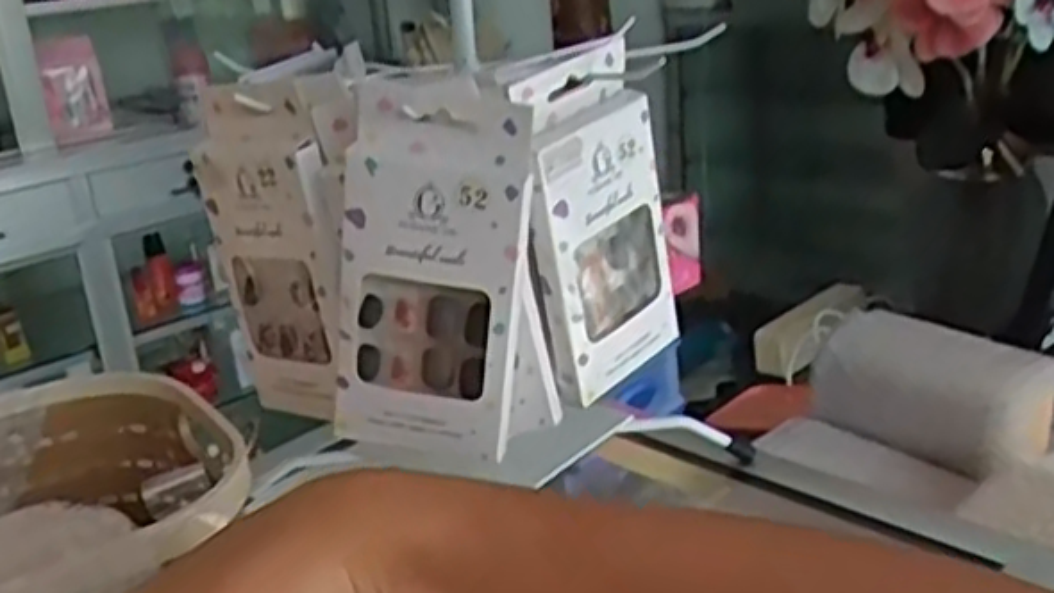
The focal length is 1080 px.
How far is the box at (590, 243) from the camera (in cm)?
46.3
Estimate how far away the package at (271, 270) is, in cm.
45.9
